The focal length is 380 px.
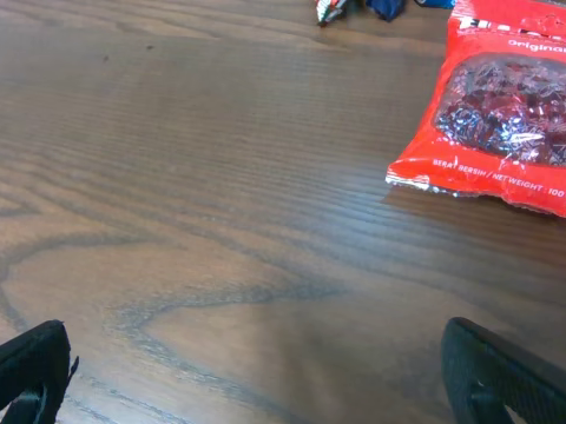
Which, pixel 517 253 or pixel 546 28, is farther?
pixel 546 28

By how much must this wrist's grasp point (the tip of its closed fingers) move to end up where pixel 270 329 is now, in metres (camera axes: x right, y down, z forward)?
(0.002, 0.023, 0.092)

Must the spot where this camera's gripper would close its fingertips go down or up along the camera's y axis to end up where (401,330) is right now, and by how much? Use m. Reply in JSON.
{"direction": "down", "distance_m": 0.021}

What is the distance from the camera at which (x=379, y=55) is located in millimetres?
278

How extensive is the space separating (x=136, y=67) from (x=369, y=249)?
0.746 ft

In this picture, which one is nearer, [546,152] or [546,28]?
[546,152]

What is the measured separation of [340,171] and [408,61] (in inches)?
4.14

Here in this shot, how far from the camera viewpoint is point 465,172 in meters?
0.20

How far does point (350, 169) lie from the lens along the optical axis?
23.1 cm

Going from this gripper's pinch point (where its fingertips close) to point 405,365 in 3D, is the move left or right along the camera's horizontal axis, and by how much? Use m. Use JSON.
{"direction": "right", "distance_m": 0.063}

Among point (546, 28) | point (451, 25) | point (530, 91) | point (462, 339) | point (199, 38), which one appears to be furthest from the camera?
point (199, 38)

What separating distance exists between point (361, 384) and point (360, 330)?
2.4 cm

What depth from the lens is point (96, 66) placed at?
0.976ft

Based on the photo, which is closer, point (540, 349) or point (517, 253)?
point (540, 349)

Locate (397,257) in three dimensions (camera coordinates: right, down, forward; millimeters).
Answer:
(58, 23, 201)

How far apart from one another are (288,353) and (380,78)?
19.0 cm

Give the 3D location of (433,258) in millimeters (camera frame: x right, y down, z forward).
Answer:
(75, 23, 200)

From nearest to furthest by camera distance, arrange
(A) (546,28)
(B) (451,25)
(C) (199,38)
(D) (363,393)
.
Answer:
(D) (363,393), (A) (546,28), (B) (451,25), (C) (199,38)

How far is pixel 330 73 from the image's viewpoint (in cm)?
27.3

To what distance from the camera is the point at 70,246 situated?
216 mm

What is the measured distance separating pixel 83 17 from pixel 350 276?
13.21 inches

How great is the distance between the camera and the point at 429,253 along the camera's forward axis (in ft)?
0.66

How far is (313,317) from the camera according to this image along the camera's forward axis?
18.8 cm

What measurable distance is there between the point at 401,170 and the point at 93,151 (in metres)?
0.20

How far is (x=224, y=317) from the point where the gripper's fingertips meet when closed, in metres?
0.10

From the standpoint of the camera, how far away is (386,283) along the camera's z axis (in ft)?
0.64

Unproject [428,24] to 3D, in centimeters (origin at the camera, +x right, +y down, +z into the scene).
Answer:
(10.7, -13.9, 29.1)
